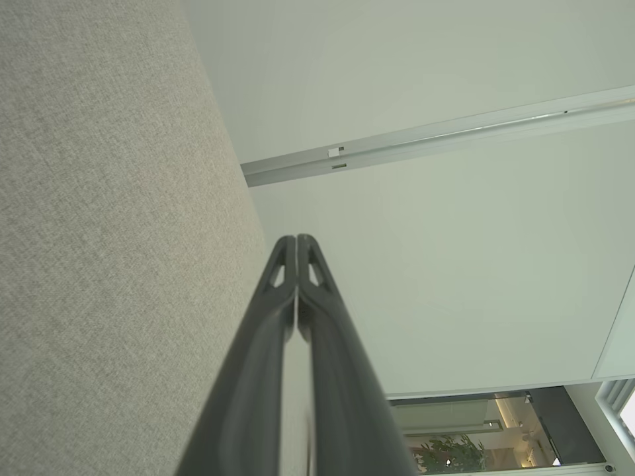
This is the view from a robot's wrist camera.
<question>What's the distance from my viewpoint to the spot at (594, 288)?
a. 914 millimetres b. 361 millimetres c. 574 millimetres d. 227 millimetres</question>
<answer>a</answer>
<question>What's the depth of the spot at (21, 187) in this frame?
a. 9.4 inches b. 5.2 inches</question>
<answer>b</answer>
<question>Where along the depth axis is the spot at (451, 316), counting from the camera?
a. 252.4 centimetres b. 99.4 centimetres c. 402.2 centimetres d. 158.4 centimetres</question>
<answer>b</answer>
